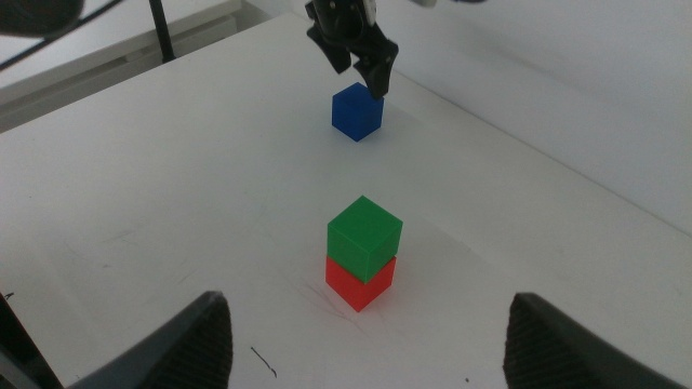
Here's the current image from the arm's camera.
How far forward of the tool tip is the green cube seen at (x=363, y=231), along the tool axis?
Options: 15.1 centimetres | 3.9 centimetres | 7.7 centimetres | 29.8 centimetres

29.8 centimetres

